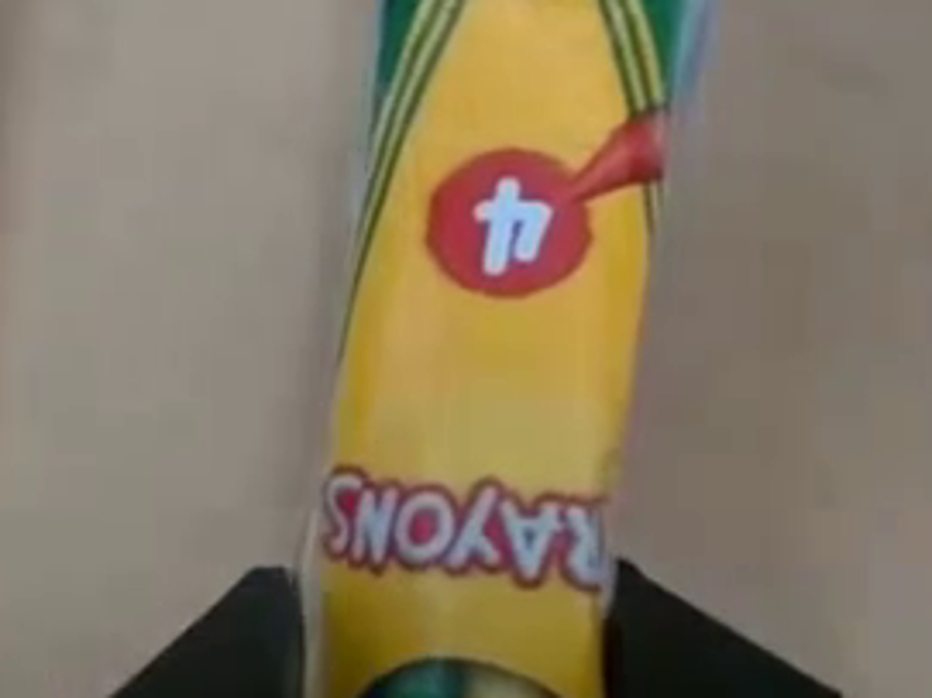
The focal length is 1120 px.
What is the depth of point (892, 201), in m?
0.119
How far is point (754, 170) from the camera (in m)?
0.120
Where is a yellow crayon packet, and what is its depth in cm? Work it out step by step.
Pixel: (538, 56)
Edge pixels: (331, 437), (615, 462)
Span in the image = √((615 - 331)² + (462 - 437)²) = 285 px
Real span ≈ 2.2 cm
Distance from the camera = focal length · real span / span in the image = 1120 · 2.2 / 285 = 8.6 cm
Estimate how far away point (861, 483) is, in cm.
10.9
